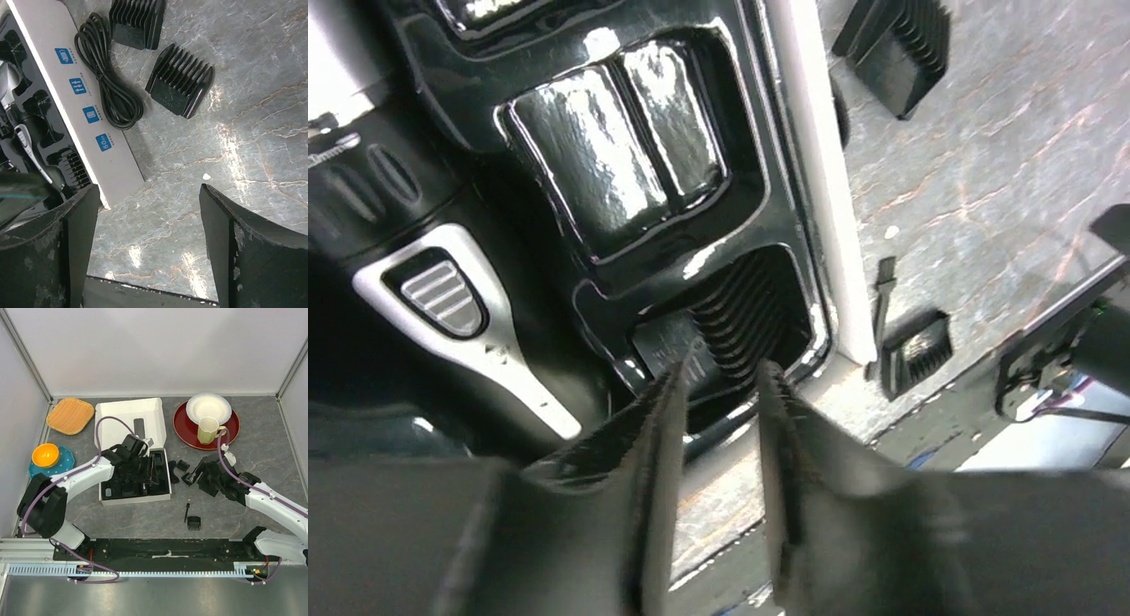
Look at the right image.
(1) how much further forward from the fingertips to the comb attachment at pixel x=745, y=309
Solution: 0.019 meters
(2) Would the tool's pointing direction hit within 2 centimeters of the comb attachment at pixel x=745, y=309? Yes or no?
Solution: Yes
